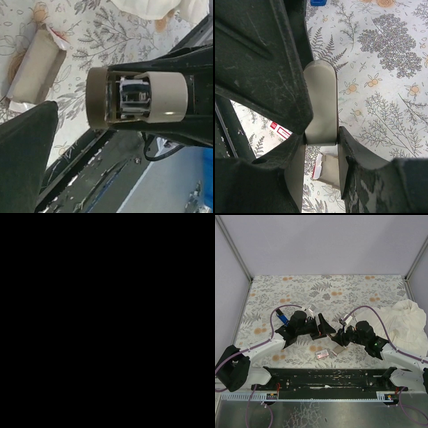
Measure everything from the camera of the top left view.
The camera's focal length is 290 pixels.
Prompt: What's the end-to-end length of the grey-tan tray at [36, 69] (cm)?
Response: I'd guess 7.8 cm.

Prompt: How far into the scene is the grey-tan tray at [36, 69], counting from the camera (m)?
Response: 0.273 m from the camera.

